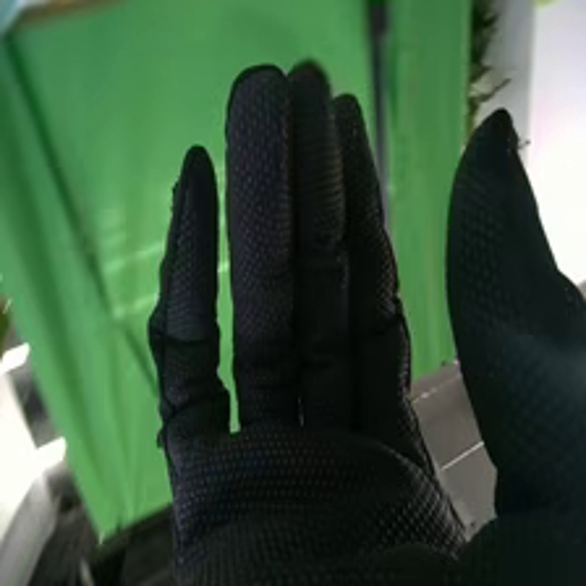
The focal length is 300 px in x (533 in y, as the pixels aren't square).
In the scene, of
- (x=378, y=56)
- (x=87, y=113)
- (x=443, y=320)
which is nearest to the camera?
(x=378, y=56)

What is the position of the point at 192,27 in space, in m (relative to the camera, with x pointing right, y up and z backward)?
(-0.369, 0.529, -1.049)

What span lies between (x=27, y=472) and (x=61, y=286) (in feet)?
8.308

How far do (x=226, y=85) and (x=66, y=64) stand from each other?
53.4 cm

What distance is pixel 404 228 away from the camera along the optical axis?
4.478 ft

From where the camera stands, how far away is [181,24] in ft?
3.413

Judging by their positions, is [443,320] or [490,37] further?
[490,37]

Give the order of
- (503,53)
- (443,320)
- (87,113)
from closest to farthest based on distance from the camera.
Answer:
(87,113)
(443,320)
(503,53)

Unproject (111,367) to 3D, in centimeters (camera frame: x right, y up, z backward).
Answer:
(-76.0, -17.8, -120.9)

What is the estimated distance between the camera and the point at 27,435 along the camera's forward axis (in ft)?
9.304

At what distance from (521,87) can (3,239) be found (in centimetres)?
318.9

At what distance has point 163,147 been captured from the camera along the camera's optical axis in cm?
109.4

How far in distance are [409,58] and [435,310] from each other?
2.271 feet

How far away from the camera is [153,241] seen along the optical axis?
1.145 metres

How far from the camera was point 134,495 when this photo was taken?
135.1cm

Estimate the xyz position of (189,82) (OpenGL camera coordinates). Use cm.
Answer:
(-38.7, 42.9, -107.6)

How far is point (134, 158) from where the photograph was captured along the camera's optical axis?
108.1 cm

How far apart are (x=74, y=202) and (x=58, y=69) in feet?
0.837

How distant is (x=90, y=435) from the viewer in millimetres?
1255

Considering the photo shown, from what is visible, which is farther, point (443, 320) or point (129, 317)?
point (443, 320)

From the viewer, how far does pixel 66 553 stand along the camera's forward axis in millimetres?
2631

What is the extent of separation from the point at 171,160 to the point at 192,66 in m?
0.209

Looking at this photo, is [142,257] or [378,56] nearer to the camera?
[378,56]
